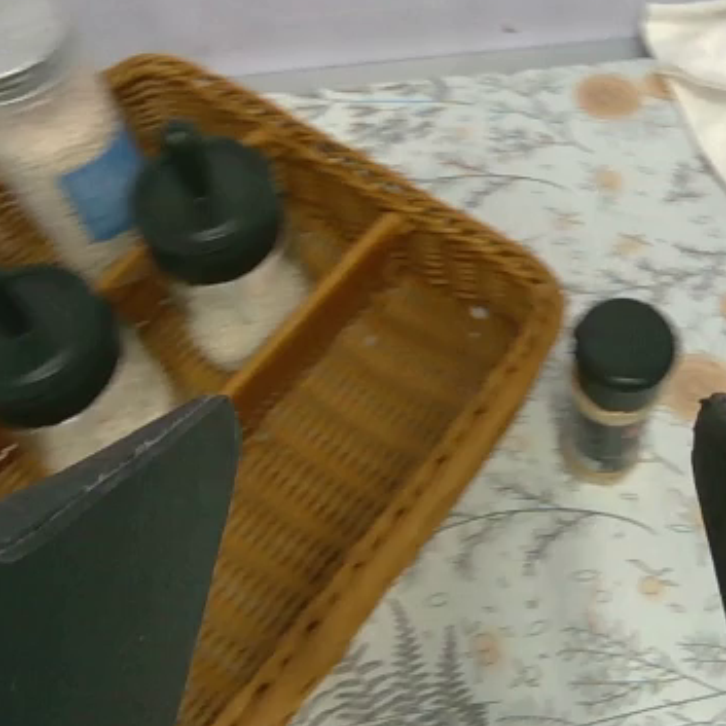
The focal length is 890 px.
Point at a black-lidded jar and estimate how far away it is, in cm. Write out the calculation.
Location: (622, 338)
Opposite edges: (573, 384), (656, 396)
Apparent size = sqrt((656 - 573)^2 + (396 - 384)^2) = 84 px
Actual size: about 3.2 cm
Depth = focal length * actual size / apparent size = 890 * 3.2 / 84 = 33.9 cm
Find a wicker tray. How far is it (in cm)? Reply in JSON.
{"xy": [381, 389], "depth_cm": 44.0}
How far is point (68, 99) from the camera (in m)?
0.37
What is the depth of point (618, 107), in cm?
54.7
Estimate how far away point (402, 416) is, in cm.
43.3
